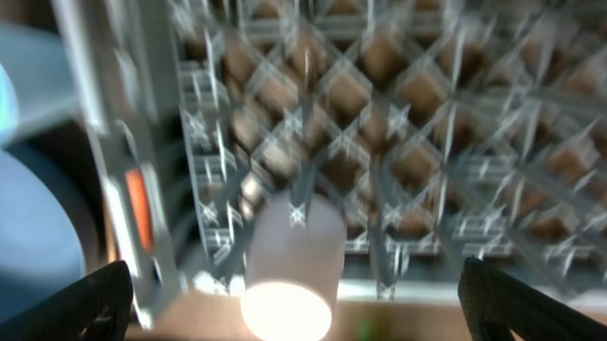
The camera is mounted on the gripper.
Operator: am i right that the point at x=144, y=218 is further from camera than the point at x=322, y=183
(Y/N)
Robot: N
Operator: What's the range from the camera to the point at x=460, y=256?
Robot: 22.7 cm
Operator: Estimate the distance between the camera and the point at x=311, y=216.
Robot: 23.4 cm
